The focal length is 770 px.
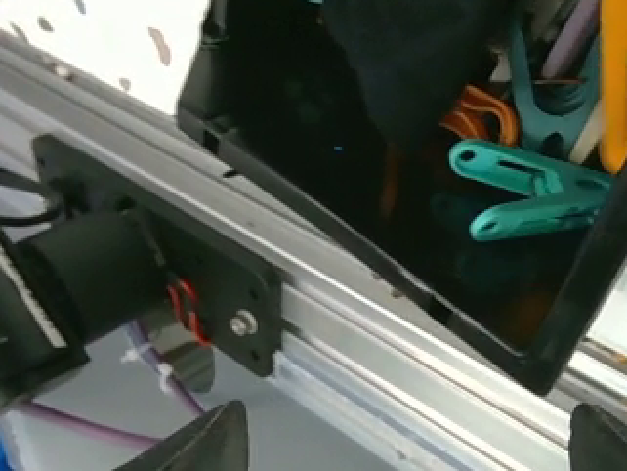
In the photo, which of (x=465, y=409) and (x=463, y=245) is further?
(x=465, y=409)

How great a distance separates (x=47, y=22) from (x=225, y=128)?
242 millimetres

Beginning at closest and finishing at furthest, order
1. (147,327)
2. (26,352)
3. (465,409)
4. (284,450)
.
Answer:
(465,409) → (26,352) → (284,450) → (147,327)

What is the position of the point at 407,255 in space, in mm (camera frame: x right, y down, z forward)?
(25, 5, 207)

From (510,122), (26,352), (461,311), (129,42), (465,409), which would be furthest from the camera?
(129,42)

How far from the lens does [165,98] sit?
39.1 cm

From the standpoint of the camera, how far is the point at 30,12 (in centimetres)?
44.8

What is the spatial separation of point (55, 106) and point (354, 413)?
25.0 cm

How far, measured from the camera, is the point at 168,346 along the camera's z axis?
484mm

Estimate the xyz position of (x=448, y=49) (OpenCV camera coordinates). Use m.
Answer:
(0.034, -0.046, 0.198)

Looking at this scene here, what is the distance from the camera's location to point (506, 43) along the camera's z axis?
222 mm

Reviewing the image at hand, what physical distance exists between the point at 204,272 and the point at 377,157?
19.2 centimetres

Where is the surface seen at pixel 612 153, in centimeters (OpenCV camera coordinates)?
(7.7, -2.2, 19.5)

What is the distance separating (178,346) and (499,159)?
302 mm

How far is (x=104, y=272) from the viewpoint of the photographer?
401 mm

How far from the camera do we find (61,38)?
1.428ft

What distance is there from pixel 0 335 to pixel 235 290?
0.354ft

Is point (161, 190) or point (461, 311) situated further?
point (161, 190)

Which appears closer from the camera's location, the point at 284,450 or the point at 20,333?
the point at 20,333

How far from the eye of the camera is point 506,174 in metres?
0.225

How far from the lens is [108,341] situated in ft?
1.809

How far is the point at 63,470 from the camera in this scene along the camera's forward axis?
76.5cm

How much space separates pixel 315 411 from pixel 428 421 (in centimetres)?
8.0
